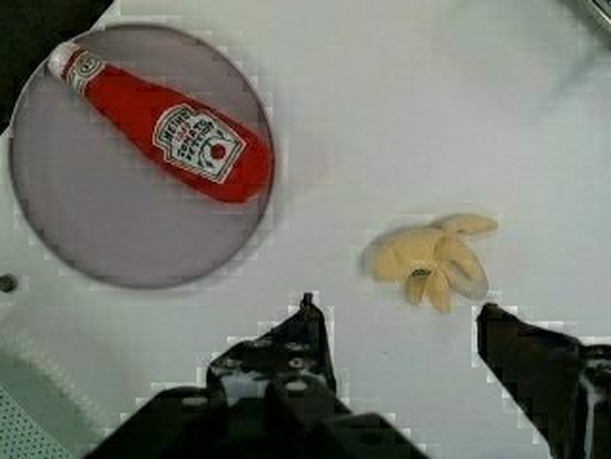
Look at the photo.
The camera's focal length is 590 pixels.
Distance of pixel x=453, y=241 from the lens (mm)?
559 millimetres.
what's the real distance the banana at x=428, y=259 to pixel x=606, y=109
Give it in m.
0.233 metres.
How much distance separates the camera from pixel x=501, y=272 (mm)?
579 millimetres.
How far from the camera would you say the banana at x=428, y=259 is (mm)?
553 millimetres.
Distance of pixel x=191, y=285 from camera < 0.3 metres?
Nope.
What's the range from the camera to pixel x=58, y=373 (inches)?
21.9 inches.
